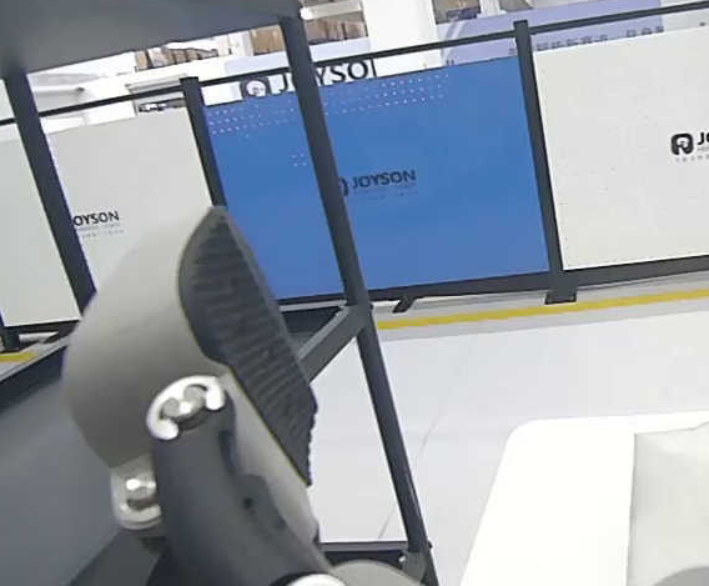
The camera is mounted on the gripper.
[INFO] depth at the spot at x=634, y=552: 43.9 cm
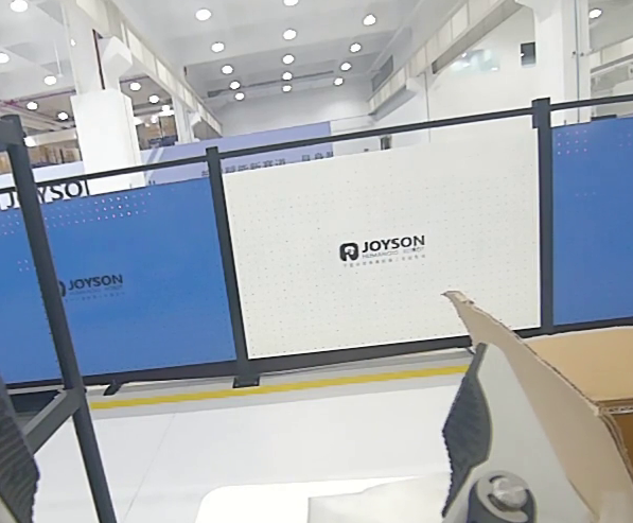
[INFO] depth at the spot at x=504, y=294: 260.3 cm
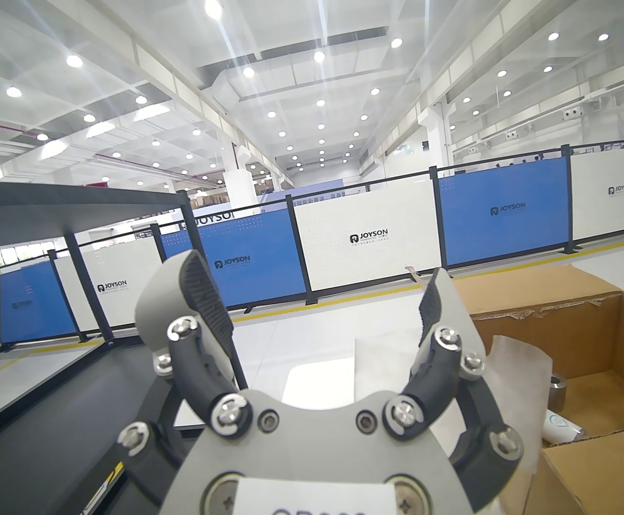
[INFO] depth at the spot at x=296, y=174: 973.5 cm
